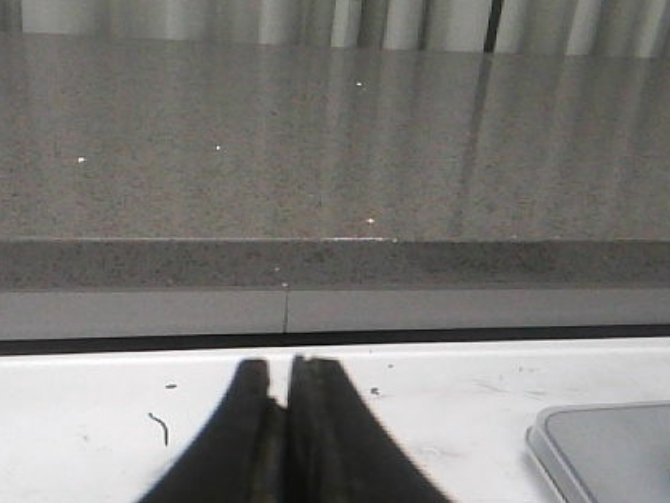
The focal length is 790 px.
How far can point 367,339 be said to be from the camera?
63.4cm

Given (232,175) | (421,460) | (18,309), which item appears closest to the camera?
(421,460)

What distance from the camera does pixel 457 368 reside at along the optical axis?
0.615 m

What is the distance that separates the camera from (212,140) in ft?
2.459

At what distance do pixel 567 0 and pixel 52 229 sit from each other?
3.105 feet

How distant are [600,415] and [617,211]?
0.223 meters

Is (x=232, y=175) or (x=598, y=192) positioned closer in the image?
(x=232, y=175)

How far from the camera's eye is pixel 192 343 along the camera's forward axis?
24.11 inches

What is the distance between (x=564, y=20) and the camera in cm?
123.8

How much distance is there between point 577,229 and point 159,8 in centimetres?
72.6

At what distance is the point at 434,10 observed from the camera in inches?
47.47

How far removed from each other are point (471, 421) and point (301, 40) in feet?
2.553

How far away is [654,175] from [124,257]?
50.1 cm

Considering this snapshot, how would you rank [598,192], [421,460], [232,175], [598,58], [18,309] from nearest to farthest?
[421,460] < [18,309] < [232,175] < [598,192] < [598,58]

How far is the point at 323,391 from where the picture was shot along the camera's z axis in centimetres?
10.8

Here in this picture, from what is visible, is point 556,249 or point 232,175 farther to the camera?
point 232,175

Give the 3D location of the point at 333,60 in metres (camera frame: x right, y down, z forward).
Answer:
(-0.002, -0.265, 1.089)

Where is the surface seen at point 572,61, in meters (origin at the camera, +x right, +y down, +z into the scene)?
(0.352, -0.282, 1.191)

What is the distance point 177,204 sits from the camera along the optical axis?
0.611 metres

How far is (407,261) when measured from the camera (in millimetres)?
599

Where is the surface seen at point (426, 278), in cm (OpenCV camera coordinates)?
(7.0, 2.1, 61.0)

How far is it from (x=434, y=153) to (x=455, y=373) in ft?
0.816

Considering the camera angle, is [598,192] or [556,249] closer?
[556,249]
